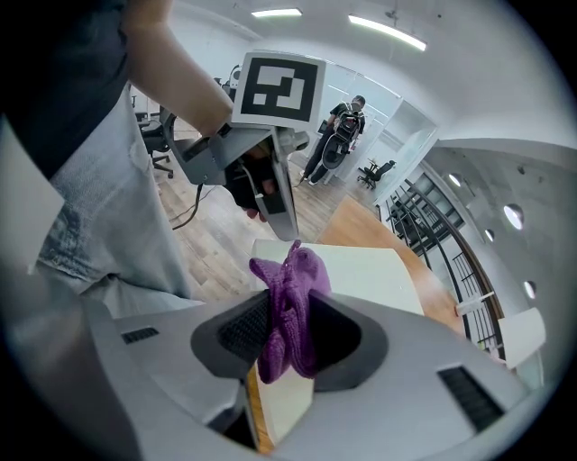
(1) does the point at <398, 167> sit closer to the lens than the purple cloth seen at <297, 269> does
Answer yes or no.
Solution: no
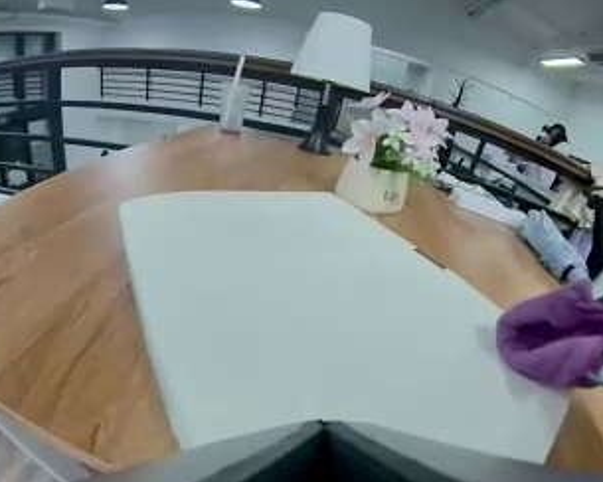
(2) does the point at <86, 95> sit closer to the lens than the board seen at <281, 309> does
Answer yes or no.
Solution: no
